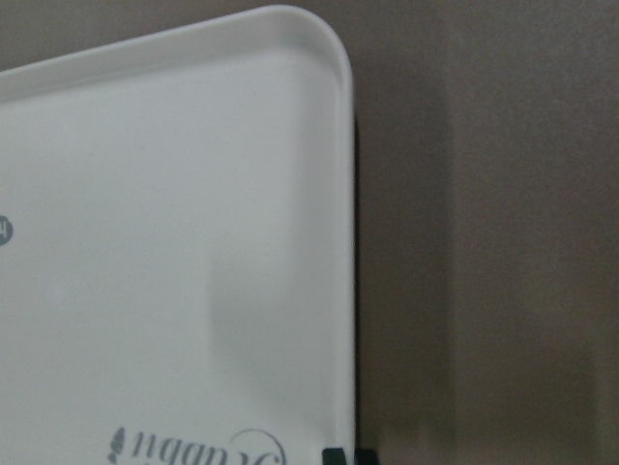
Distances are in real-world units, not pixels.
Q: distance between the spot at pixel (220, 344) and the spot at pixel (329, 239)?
Approx. 2.5 inches.

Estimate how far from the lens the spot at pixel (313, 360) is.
Approx. 6.7 inches.

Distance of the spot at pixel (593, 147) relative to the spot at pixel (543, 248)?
Approx. 1.4 inches.

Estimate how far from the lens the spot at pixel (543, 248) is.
Approx. 5.8 inches.

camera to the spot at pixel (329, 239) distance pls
Approx. 6.8 inches.

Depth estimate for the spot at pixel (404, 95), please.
Approx. 6.7 inches.

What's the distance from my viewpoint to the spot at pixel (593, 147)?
Approx. 5.6 inches.

